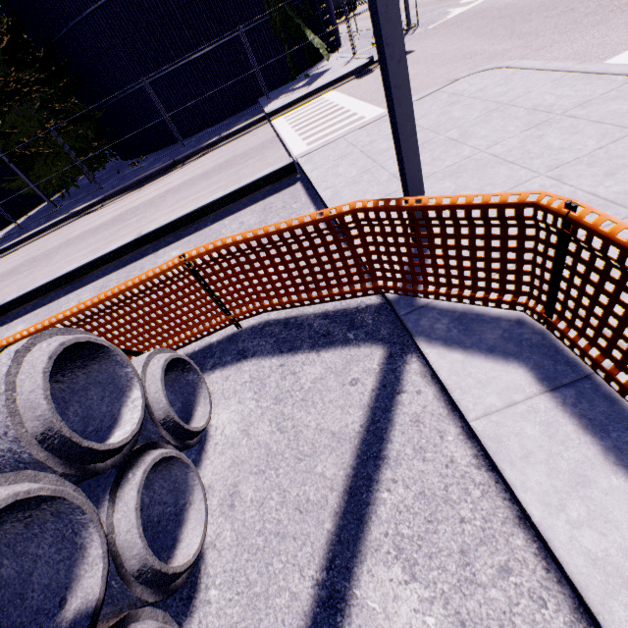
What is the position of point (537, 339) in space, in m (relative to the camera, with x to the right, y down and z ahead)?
(1.84, 0.21, 2.59)

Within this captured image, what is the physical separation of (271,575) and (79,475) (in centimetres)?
148

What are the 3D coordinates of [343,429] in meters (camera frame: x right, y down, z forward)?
(0.27, 1.03, 2.82)

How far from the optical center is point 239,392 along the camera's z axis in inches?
140

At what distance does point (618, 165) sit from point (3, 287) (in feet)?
53.2

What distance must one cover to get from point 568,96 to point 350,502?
687 centimetres

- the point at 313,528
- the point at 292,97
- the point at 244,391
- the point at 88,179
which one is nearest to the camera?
the point at 313,528

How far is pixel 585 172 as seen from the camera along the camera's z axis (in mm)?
3746

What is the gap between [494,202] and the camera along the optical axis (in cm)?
225

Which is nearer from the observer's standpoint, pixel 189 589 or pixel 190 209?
pixel 189 589

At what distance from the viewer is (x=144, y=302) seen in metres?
3.83

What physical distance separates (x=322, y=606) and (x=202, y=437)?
6.16 feet

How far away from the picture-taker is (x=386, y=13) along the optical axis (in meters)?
2.41

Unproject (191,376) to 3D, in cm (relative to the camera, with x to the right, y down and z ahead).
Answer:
(-140, 72, 360)

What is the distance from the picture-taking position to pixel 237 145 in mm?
12719

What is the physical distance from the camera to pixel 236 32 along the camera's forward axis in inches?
621

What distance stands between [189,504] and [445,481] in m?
2.16

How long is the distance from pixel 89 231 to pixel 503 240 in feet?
46.3

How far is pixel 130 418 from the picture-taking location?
2484 mm

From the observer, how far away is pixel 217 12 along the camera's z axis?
1512 cm

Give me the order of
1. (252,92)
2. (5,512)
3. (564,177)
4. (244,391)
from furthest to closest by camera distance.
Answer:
(252,92) → (564,177) → (244,391) → (5,512)

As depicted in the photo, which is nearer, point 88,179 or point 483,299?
point 483,299
